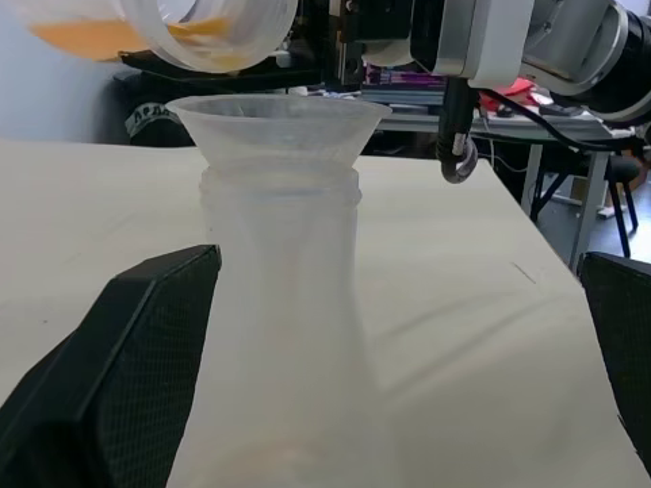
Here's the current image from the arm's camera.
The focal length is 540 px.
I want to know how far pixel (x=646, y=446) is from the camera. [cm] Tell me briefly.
I'd estimate 7cm.
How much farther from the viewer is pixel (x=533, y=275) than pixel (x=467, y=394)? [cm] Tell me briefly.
Around 14cm deeper.
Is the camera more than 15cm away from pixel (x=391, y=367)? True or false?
True.
